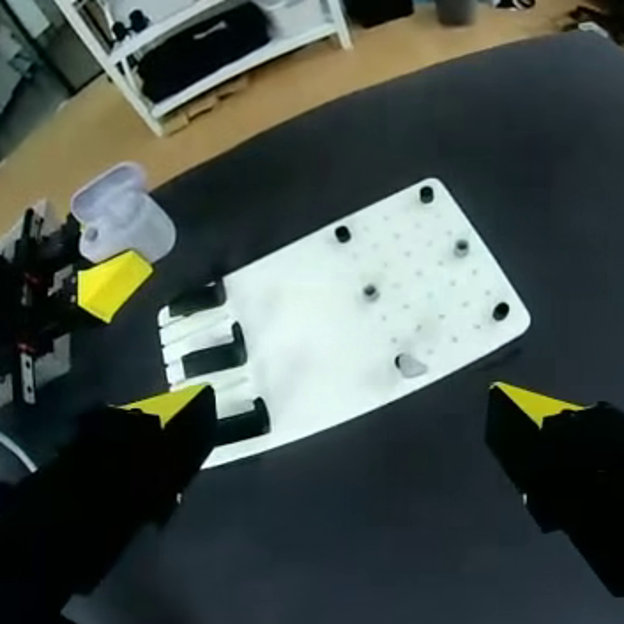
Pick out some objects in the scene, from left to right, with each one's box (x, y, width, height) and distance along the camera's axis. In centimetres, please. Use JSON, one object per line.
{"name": "translucent plastic container", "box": [71, 163, 106, 100], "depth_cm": 15.5}
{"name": "white perforated board", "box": [161, 179, 369, 288], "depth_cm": 28.9}

